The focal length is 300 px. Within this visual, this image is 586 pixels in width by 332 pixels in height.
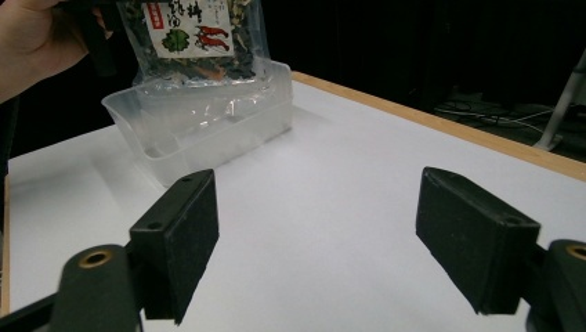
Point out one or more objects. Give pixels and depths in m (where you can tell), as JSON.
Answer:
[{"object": "container", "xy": [201, 116]}, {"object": "bag", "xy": [196, 33], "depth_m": 0.365}]

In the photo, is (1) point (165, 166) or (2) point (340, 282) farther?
(1) point (165, 166)

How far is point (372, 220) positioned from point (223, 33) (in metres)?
0.279

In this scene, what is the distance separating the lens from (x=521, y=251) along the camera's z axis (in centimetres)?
6.5

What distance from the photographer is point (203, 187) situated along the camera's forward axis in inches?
3.45

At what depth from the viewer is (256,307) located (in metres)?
0.238

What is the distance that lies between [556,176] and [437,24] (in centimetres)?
132.1

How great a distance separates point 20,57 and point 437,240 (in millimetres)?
454

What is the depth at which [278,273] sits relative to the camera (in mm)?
262

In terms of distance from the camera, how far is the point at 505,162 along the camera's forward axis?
0.359 m

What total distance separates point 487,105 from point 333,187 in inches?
77.88

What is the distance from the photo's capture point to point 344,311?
229 mm

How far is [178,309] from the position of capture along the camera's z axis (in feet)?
0.229

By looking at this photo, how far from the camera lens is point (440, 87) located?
178.5cm

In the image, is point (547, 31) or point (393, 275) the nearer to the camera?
point (393, 275)

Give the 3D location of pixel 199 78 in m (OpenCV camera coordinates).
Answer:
(-0.123, -0.116, 0.398)

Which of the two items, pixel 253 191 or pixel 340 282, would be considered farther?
pixel 253 191

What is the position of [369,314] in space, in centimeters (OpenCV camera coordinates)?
(5.8, 11.2, 22.6)
